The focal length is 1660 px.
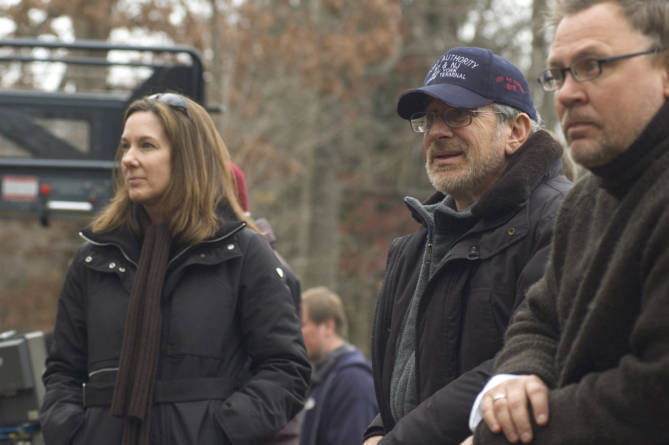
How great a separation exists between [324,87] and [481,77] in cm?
1726

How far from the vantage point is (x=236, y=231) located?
22.6ft

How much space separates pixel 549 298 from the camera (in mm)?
4203

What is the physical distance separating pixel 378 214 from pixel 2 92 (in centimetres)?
1848

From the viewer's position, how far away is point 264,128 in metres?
21.2

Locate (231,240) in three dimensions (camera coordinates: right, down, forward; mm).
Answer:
(-426, 74, 6848)

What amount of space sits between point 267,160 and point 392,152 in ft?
38.2

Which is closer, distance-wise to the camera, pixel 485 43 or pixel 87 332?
pixel 87 332

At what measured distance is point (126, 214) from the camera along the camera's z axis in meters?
7.23

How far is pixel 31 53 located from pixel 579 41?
13.7m

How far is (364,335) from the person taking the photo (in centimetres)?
3087

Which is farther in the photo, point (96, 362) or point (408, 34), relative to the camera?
point (408, 34)

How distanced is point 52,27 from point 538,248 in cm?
2049

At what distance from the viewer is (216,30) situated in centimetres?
1970

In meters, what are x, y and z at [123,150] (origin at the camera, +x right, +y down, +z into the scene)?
(-0.94, -0.32, 7.44)

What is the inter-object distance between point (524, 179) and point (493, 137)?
399 mm

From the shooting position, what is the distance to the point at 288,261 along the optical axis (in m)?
24.6

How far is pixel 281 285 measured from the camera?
6.84 metres

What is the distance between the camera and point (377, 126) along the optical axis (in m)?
30.6

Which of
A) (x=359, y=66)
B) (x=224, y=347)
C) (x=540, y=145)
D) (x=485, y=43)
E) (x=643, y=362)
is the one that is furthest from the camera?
(x=485, y=43)

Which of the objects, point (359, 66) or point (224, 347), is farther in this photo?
point (359, 66)

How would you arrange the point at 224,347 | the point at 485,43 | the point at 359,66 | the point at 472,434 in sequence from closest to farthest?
1. the point at 472,434
2. the point at 224,347
3. the point at 359,66
4. the point at 485,43

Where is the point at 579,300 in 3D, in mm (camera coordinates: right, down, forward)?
(559, 178, 3795)
